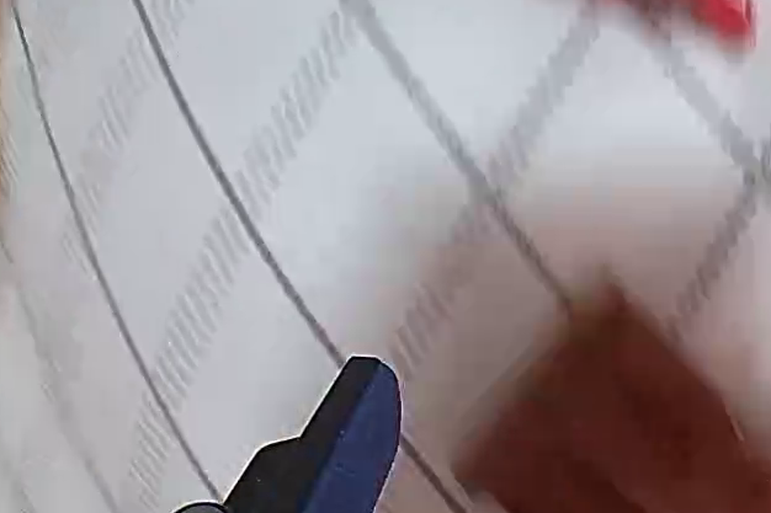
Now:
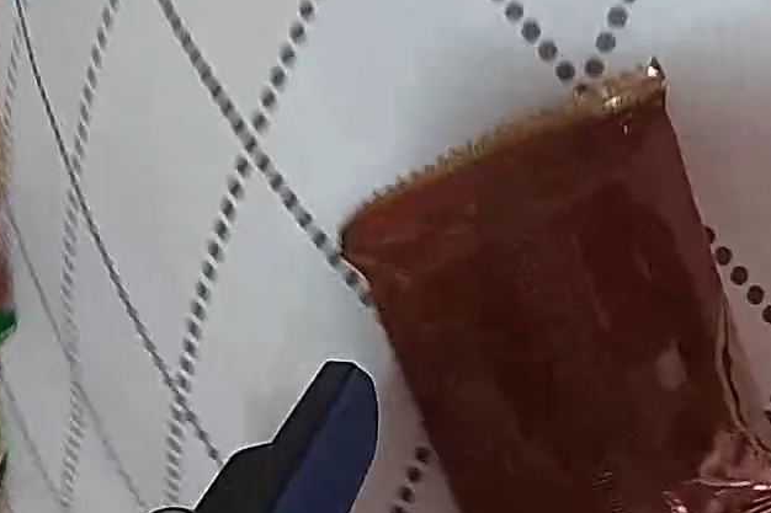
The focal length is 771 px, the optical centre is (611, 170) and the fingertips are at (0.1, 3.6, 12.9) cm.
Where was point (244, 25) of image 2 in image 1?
[233, 111]
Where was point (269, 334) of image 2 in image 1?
[248, 365]
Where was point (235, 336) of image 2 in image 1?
[217, 364]
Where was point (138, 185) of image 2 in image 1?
[142, 234]
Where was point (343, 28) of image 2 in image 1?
[317, 125]
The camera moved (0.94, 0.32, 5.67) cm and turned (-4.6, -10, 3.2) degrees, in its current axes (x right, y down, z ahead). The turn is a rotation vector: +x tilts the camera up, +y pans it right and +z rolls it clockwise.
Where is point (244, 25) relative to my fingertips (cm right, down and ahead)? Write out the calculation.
Match in image 1: (233, 111)
Lens distortion: large, but it mostly cancels out here
With the camera's turn undone = (233, 111) rotated by (4.6, 10, -3.2) degrees = (382, 71)
Disparity in x = 382 − 244 = 138 px
Pixels from centre = 382 − 611 = -229 px
Depth = (focal length × move right − pixels from centre × move ahead) ÷ disparity = (771 × 0.94 − (-229) × 5.67) ÷ 138 = (724.74 − (-1298.43)) ÷ 138 = 2023.17 ÷ 138 = 14.7 cm
Right of the camera ≈ -7.8 cm
Down from the camera ≈ -3.1 cm
From the fingertips = (right, down, depth) − fingertips = (-7.8, -3.1, 14.7) − (0.1, 3.6, 12.9) = (-7.9, -6.7, 1.8) cm
If I closed now, would that point be between the fingertips? no
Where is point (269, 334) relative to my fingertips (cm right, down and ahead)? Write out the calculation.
Match in image 1: (248, 365)
Lens distortion: too large to triangulate
Depth ≈ 14.3 cm
Right of the camera ≈ -7.0 cm
Down from the camera ≈ 3.3 cm
From the fingertips = (right, down, depth) − fingertips = (-7.0, 3.3, 14.3) − (0.1, 3.6, 12.9) = (-7.1, -0.3, 1.4) cm
If I closed now, would that point be between the fingertips? no
